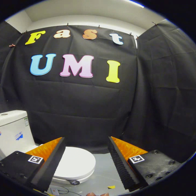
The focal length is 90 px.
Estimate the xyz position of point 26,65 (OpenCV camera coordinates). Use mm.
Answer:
(-860, -479, 728)

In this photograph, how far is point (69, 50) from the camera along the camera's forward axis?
84.5 centimetres

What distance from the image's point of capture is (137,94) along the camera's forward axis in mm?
1000

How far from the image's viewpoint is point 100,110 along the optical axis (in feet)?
3.194

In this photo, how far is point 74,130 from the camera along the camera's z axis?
94.5cm

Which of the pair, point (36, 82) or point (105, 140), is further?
point (105, 140)

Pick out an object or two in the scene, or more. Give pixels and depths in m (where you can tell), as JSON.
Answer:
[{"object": "black cloth wall", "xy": [80, 109], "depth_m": 0.926}, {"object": "toilet lid", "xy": [74, 163]}, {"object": "white cistern", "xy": [6, 130]}, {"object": "floor", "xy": [102, 166]}, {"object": "thin cable", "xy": [60, 189]}, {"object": "small dark round sticker", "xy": [74, 182]}]

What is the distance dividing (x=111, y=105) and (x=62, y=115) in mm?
568

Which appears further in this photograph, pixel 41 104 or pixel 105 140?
pixel 105 140

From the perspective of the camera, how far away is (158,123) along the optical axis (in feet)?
2.192

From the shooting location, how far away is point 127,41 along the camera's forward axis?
98.9cm

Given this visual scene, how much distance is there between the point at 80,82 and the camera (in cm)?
90.0

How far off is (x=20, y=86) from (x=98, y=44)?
3.716ft

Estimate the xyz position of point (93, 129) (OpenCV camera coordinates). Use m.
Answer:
(-0.044, 0.427, 0.990)

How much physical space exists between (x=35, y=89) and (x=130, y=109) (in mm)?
1164

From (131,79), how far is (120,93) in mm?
251

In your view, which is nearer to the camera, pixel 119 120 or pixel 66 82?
pixel 66 82

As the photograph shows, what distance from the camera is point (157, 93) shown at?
0.727 metres
